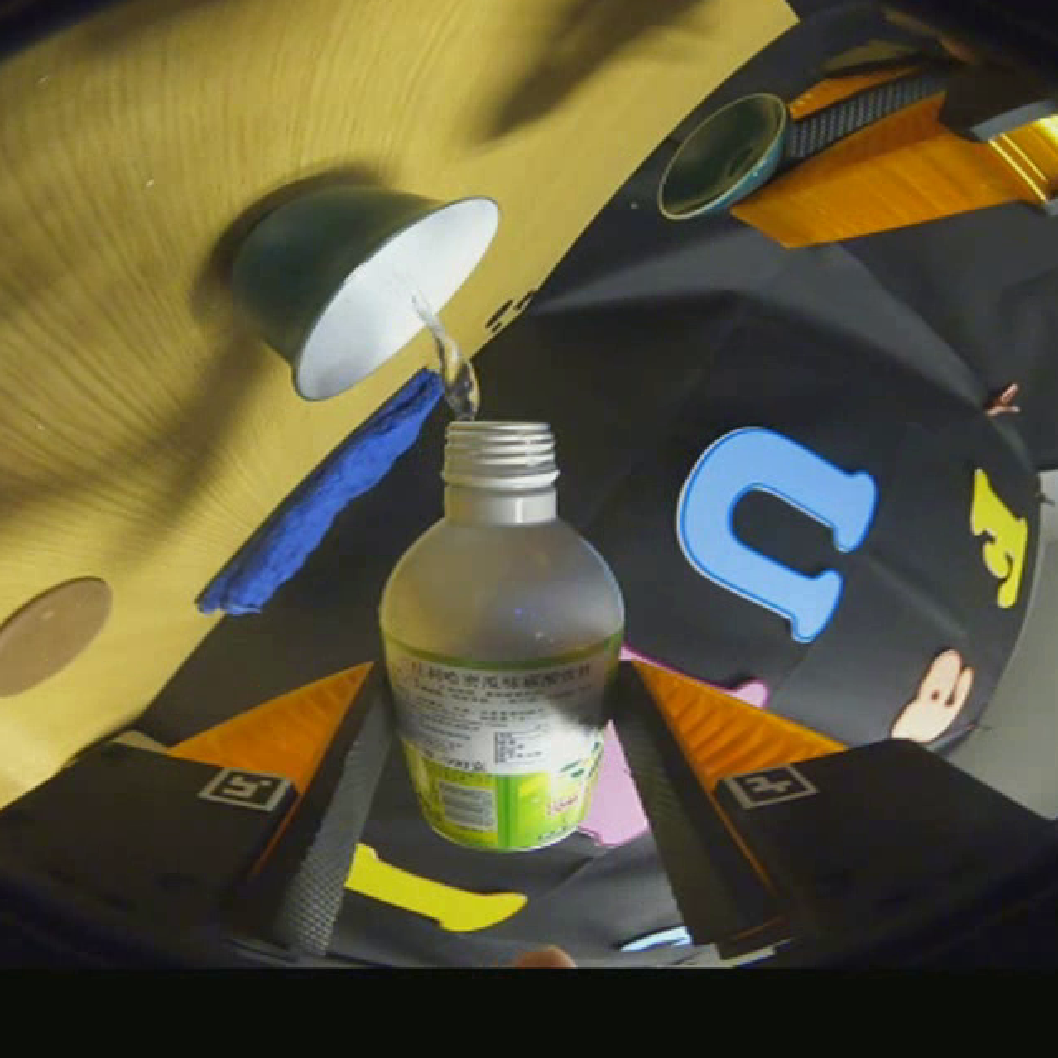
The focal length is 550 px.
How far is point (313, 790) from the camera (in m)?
0.087
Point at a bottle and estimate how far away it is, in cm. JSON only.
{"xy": [502, 600], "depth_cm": 11.5}
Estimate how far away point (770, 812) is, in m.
0.067
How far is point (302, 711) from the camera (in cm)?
11.8
